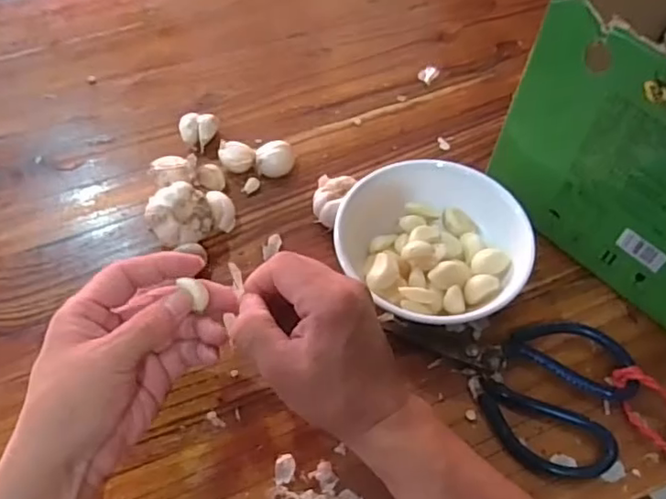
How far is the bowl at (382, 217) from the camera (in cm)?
47.6
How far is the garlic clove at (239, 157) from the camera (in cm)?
53.7
